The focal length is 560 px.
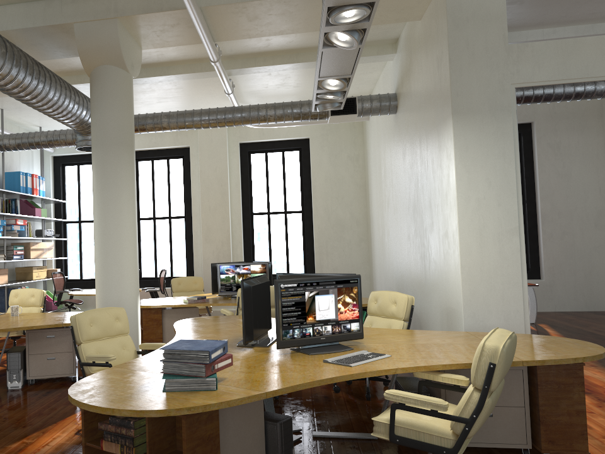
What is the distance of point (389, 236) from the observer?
395 inches

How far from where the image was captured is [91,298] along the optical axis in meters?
12.7

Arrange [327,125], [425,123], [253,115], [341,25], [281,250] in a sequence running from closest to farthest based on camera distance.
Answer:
[341,25] → [425,123] → [253,115] → [327,125] → [281,250]

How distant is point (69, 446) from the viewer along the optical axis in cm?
418

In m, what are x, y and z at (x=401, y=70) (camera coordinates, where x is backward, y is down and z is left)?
(-8.31, -2.20, -1.35)

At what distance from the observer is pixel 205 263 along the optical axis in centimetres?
1250

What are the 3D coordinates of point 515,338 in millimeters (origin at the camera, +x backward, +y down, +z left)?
(-3536, 643, -1194)

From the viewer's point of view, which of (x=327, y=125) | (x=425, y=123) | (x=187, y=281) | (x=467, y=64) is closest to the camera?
(x=467, y=64)

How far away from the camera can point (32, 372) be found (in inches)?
239

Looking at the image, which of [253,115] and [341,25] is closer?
[341,25]

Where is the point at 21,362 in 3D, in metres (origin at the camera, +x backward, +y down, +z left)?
(-5.93, 1.57, 3.19)

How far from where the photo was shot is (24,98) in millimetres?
5865

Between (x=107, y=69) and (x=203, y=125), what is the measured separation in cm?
267

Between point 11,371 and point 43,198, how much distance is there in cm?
641

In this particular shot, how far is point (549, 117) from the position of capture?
1292 centimetres

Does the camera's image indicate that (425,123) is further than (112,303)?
Yes

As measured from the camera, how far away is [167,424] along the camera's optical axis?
10.2 feet

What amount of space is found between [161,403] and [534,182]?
38.6 ft

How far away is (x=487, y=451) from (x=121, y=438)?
2.74 meters

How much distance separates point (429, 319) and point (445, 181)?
6.22 ft

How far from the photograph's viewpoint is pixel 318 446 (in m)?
4.40

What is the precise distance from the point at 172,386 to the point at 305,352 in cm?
135

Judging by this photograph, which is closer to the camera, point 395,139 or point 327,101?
point 327,101
